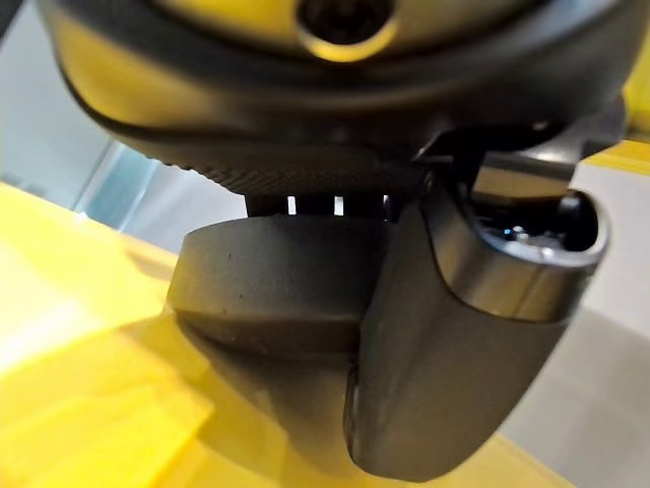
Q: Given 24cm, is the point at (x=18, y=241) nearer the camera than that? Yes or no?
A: Yes
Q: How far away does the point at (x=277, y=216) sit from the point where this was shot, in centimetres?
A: About 9.7cm
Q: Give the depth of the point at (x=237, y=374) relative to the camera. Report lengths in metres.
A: About 0.101m
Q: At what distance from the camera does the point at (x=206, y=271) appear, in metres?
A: About 0.103m
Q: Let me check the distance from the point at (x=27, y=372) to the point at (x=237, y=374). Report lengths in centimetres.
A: About 5.3cm
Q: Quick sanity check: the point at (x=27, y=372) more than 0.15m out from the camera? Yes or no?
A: No
